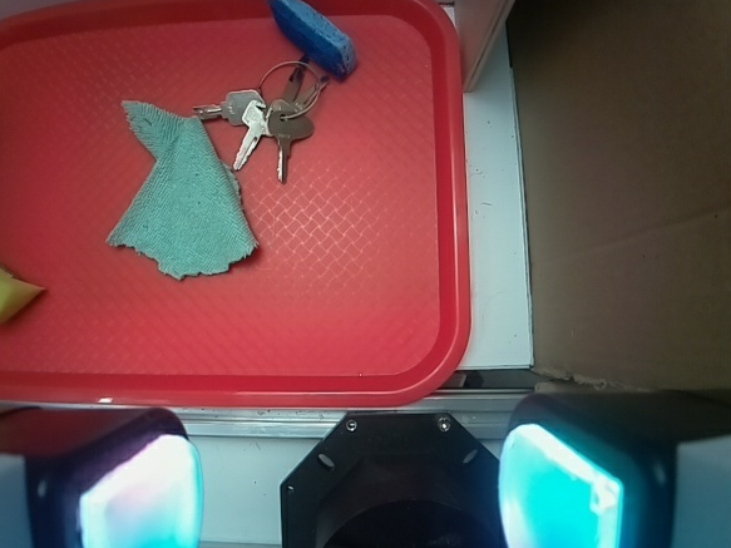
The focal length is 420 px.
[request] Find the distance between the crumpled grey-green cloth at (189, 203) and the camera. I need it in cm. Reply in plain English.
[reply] From where the picture was taken, the crumpled grey-green cloth at (189, 203) is about 29.9 cm away.
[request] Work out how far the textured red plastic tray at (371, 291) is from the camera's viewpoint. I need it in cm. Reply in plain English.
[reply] The z-distance from the camera to the textured red plastic tray at (371, 291) is 30.2 cm.
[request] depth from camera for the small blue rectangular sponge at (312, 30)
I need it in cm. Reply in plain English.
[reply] The camera sees the small blue rectangular sponge at (312, 30) at a depth of 29.1 cm.
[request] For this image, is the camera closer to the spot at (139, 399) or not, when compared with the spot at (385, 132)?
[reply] yes
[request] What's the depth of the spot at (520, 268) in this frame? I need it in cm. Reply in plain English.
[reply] The spot at (520, 268) appears at a camera distance of 31.0 cm.
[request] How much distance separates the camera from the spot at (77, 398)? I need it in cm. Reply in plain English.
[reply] In this image, the depth of the spot at (77, 398) is roughly 27.2 cm.
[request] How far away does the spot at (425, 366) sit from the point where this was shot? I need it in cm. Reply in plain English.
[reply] In camera coordinates, the spot at (425, 366) has a depth of 29.0 cm.
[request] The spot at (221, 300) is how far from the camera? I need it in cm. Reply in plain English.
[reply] The camera's distance to the spot at (221, 300) comes out to 29.6 cm.
